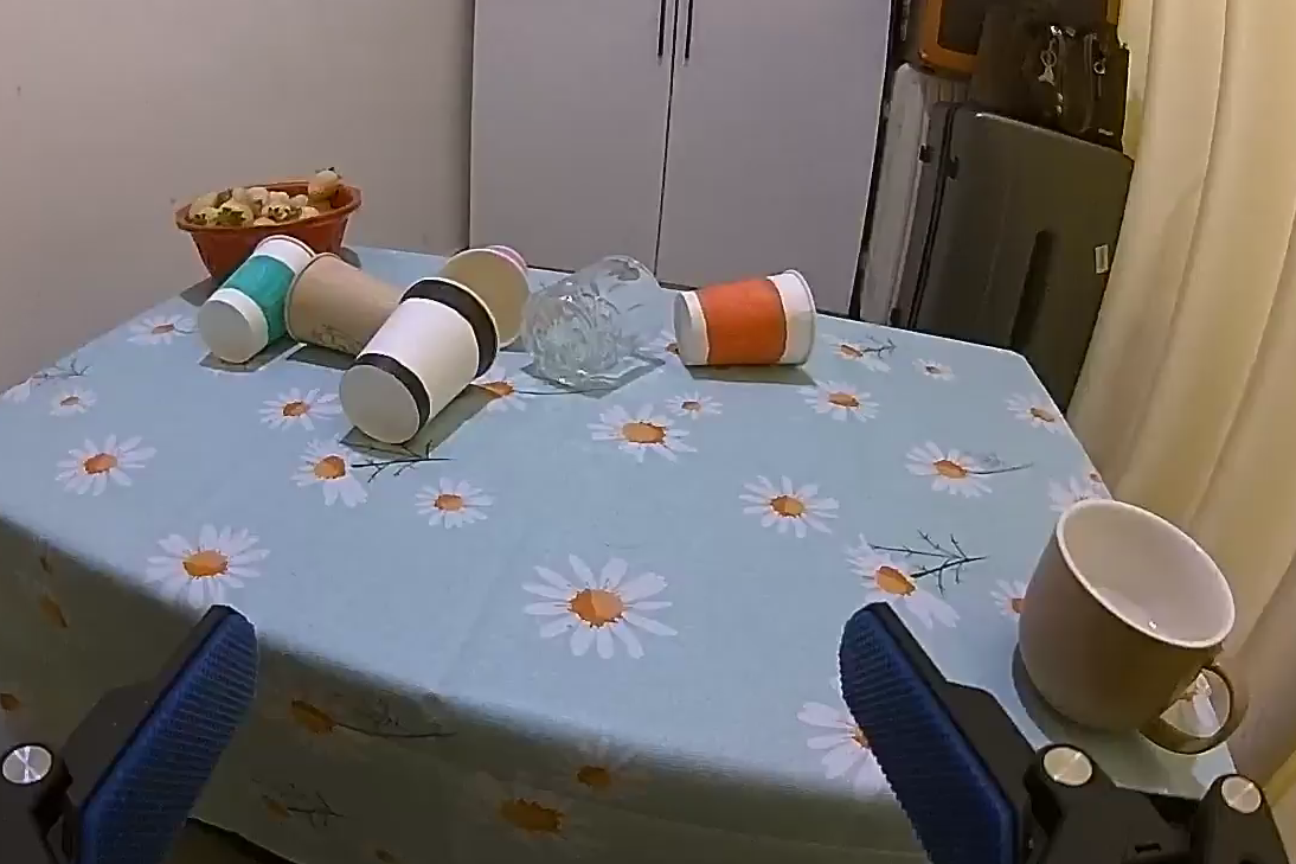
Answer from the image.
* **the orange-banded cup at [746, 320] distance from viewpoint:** 0.50 m.
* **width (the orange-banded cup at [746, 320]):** 0.06 m.
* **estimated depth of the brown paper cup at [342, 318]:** 0.49 m.
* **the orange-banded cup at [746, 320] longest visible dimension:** 0.10 m.
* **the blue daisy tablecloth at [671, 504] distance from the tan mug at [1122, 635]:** 0.24 m.
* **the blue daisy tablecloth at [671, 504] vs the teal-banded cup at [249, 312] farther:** The teal-banded cup.
